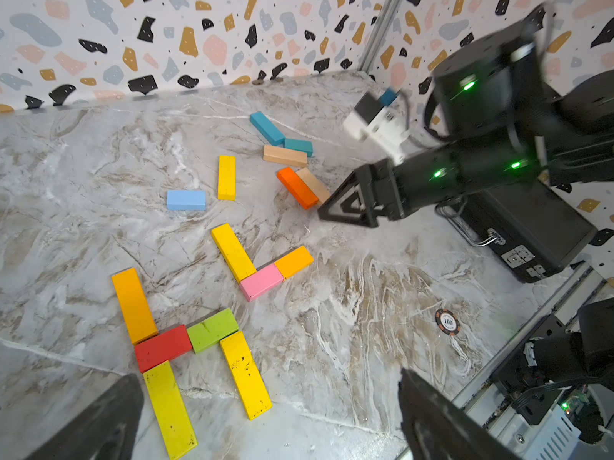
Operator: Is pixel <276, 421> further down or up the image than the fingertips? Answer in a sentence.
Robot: In the image, pixel <276, 421> appears further down.
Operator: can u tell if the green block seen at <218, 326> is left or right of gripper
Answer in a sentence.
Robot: Relative to the gripper, the green block seen at <218, 326> is on the left.
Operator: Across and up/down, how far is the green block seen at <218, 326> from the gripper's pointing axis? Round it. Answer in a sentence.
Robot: In gripper coordinates, pointing the fingers straight at the green block seen at <218, 326> calls for a shift of 3 inches left and 6 inches down.
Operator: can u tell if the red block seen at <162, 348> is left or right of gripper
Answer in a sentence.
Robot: Relative to the gripper, the red block seen at <162, 348> is on the left.
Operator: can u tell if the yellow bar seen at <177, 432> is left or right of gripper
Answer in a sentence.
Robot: Relative to the gripper, the yellow bar seen at <177, 432> is on the left.
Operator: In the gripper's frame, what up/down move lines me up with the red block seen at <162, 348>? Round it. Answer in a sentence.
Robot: The TCP, moving up or down in the gripper's own frame to center on the red block seen at <162, 348>, needs to go 6 inches down.
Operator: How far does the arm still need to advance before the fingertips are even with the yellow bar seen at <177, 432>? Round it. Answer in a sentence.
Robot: Looking down the gripper's axis, the fingertips are behind the yellow bar seen at <177, 432> by 4 inches.
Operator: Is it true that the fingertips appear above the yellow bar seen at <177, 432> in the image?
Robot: Yes.
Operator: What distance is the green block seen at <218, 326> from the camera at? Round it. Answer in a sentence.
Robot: The distance from the camera to the green block seen at <218, 326> is 13 inches.
